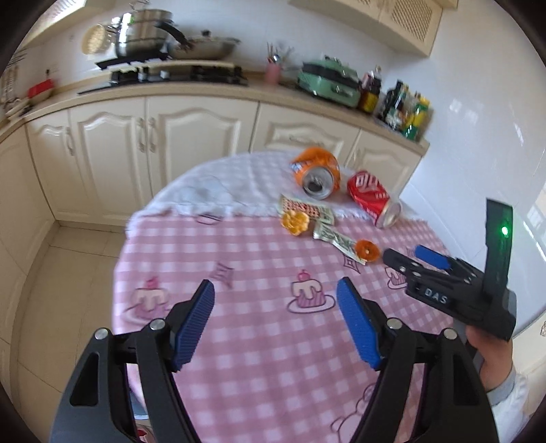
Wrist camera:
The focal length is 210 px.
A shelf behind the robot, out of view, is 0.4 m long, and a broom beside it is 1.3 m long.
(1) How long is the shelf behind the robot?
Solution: 0.4 m
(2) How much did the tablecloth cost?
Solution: Can't tell from the photo.
(3) the depth at the crushed orange can located at column 317, row 170 in inches?
Solution: 12.3 in
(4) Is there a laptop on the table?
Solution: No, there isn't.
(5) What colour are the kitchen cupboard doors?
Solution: White or cream.
(6) What's the camera depth reading for the crushed red can located at column 374, row 198 in inches?
Solution: 12.8 in
